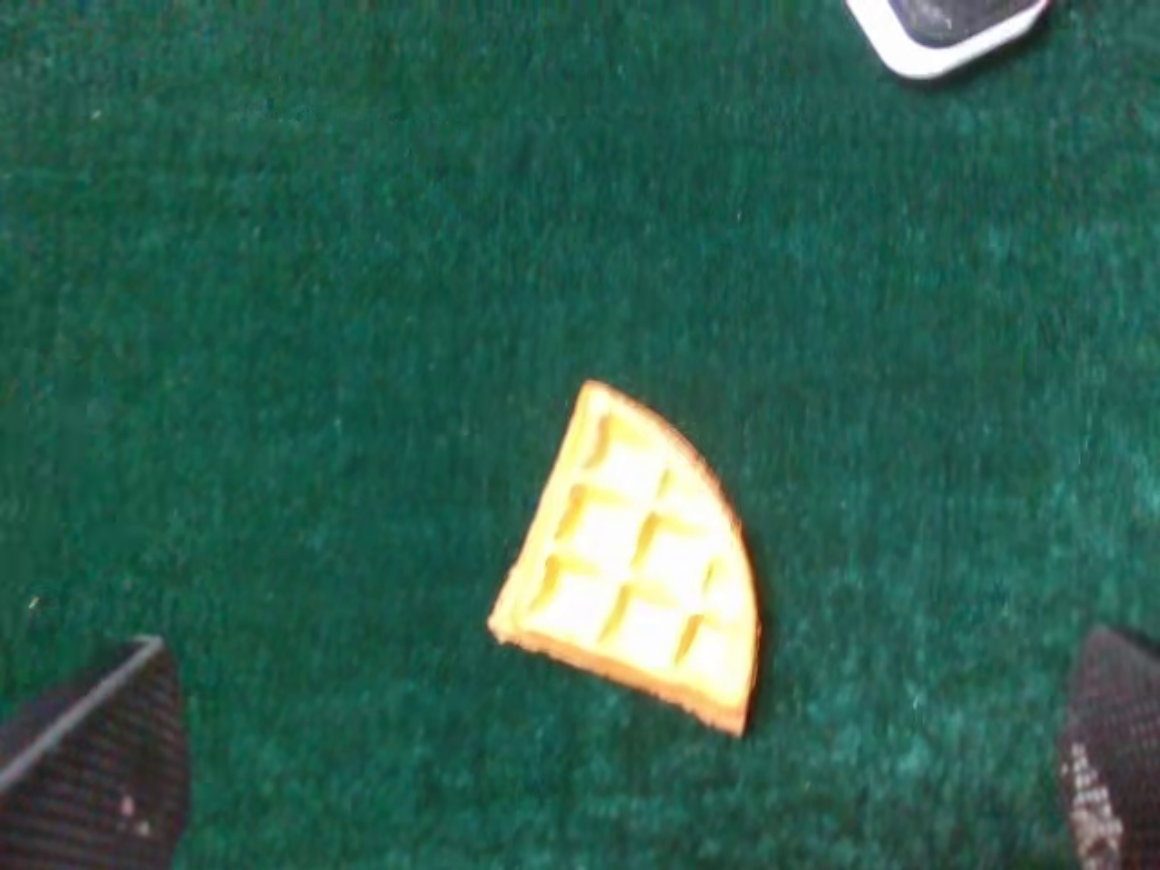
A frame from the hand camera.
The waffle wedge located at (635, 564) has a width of 0.073 meters.
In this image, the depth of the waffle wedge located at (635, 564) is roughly 0.335 meters.
